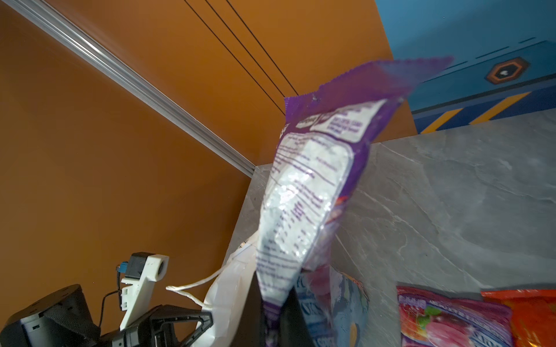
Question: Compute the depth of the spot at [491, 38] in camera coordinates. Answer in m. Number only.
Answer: 0.29

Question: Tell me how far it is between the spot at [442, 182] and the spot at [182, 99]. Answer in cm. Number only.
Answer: 71

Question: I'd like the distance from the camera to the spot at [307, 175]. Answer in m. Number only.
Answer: 0.06

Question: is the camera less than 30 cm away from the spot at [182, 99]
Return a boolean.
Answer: False

